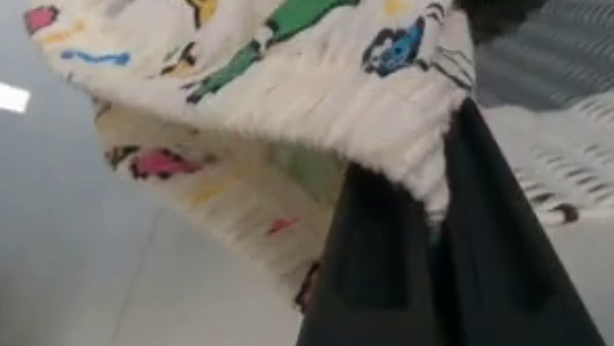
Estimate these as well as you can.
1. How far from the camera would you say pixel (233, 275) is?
0.718 m
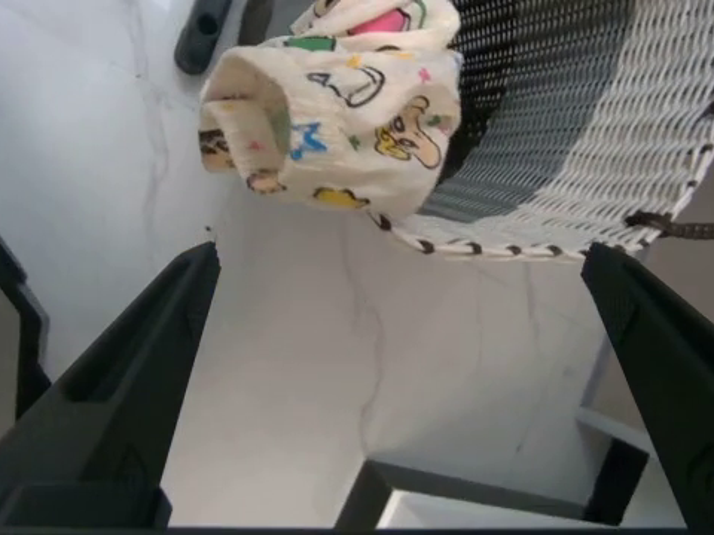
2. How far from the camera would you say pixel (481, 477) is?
1.019 m
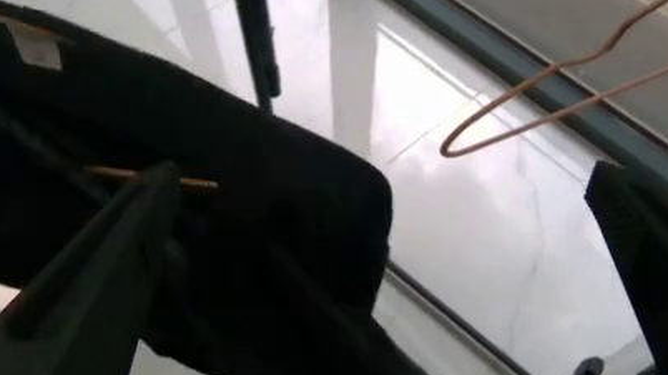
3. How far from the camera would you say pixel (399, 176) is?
1.343 m
